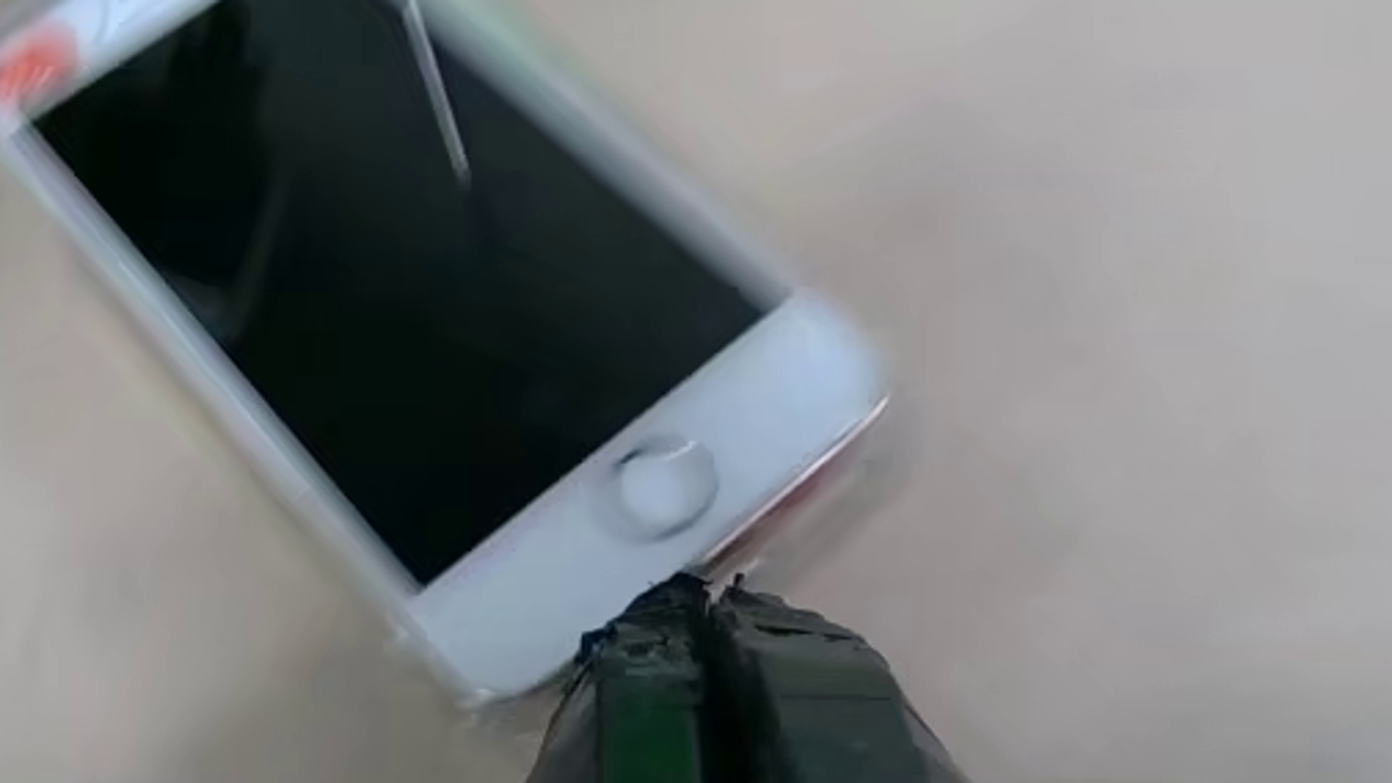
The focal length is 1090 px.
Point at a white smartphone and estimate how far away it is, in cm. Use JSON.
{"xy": [649, 412], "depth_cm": 11.8}
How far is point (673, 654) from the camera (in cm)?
7.8
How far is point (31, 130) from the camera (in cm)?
14.1
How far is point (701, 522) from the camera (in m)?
0.11
